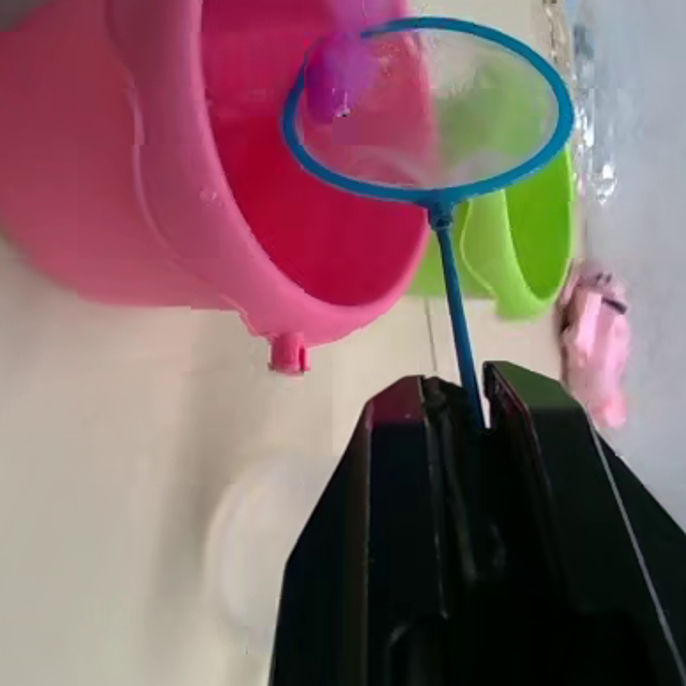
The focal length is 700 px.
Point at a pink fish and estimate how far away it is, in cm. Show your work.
Position in the image: (591, 299)
Opposite edges: (591, 263), (600, 424)
Size in pixels = √((600 - 591)² + (424 - 263)²) = 161 px
Physical size ≈ 17.4 cm
Depth = focal length · physical size / size in pixels = 700 · 17.4 / 161 = 75.7 cm
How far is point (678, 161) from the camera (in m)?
0.739
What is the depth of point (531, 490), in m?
0.065
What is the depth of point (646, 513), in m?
0.064
